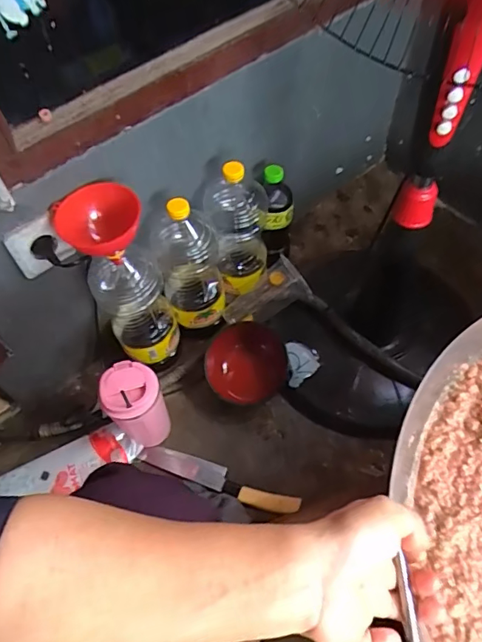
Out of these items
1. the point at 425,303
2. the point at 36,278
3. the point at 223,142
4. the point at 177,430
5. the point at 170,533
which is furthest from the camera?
the point at 425,303

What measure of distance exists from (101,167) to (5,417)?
475mm

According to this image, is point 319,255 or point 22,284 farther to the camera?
point 319,255

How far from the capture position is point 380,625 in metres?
0.33

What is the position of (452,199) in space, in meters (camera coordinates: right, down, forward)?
(0.452, -0.260, 1.022)

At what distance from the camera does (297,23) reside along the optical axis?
27.72 inches

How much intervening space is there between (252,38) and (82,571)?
2.190 feet

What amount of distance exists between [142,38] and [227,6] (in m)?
0.12

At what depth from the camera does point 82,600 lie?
0.848 ft

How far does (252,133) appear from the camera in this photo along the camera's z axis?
0.79 metres

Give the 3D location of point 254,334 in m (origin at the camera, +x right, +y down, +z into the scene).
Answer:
(0.023, 0.024, 0.841)

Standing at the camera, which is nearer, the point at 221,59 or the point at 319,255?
the point at 221,59

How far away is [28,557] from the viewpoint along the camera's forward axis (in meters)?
0.26

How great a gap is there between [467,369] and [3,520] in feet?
1.58

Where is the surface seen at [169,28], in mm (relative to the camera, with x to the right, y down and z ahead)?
(-84, -340, 557)

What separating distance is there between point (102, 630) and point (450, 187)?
101.2 centimetres

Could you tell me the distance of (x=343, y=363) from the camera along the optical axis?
2.736 ft

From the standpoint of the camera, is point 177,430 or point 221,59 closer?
point 221,59

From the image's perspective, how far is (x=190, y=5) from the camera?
0.52 meters

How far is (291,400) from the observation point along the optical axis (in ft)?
2.72

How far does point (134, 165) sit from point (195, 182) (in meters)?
0.12

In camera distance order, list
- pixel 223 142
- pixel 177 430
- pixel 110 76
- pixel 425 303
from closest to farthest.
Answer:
pixel 110 76 < pixel 223 142 < pixel 177 430 < pixel 425 303

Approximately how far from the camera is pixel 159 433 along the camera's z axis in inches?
30.34
